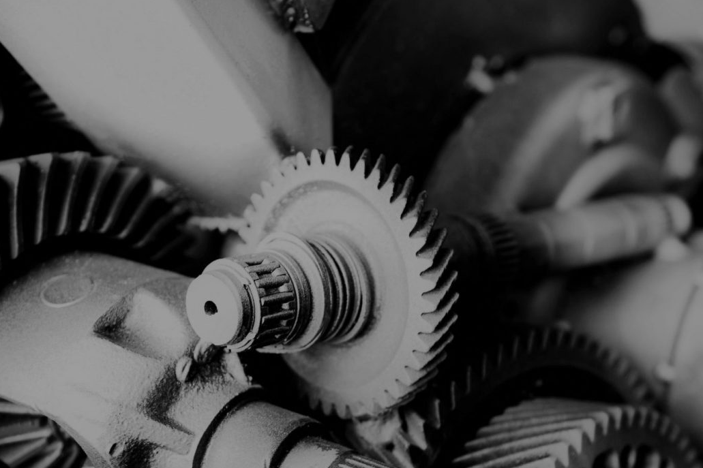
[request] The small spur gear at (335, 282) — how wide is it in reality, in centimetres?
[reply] About 10.4 centimetres, judging by the image.
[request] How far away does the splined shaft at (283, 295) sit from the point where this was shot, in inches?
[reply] It's about 19.5 inches away.
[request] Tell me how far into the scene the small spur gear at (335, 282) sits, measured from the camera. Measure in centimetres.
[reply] That's 51.9 centimetres.
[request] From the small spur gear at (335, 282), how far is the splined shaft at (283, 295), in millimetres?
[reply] Looks like 31 millimetres.
